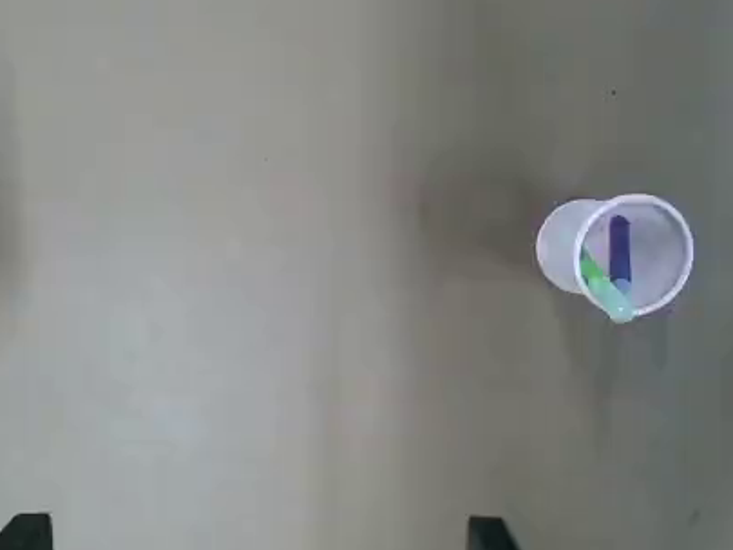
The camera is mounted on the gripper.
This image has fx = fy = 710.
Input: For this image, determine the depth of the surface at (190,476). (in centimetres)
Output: 62.4 centimetres
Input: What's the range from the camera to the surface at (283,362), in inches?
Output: 24.4 inches
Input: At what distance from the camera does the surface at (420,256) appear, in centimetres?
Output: 62.2 centimetres
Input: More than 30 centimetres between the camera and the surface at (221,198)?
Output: yep
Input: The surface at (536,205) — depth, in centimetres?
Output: 62.6 centimetres
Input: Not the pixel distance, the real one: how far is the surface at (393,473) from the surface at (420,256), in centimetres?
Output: 20.0 centimetres
